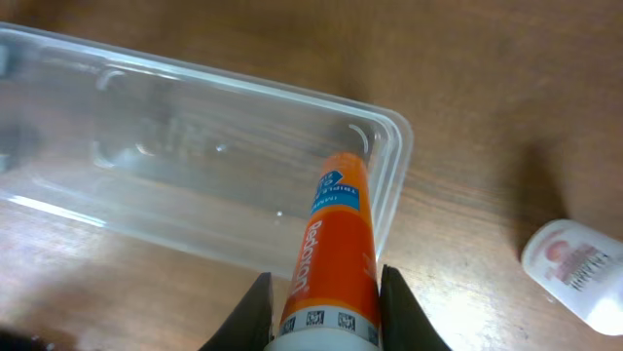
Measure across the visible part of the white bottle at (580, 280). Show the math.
Real size ≈ 6.3 cm
Edges: (562, 303), (614, 240)
Apparent size = √((614 − 562)² + (303 − 240)²) = 82 px
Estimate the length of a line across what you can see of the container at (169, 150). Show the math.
Real size ≈ 19.9 cm
Edges: (169, 246), (210, 68)
Apparent size = √((210 − 169)² + (246 − 68)²) = 183 px
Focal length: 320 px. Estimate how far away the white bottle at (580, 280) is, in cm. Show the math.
Distance = focal length × real size / apparent size = 320 × 6.3 / 82 = 24.6 cm
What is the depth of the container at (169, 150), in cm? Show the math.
Distance = focal length × real size / apparent size = 320 × 19.9 / 183 = 34.8 cm
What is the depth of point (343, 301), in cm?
8.2
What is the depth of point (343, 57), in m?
0.299
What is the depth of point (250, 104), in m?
0.316
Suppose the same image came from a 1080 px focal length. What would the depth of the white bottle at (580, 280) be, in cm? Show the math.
Distance = focal length × real size / apparent size = 1080 × 6.3 / 82 = 83.0 cm
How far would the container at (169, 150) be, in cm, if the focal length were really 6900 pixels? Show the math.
Distance = focal length × real size / apparent size = 6900 × 19.9 / 183 = 750.3 cm
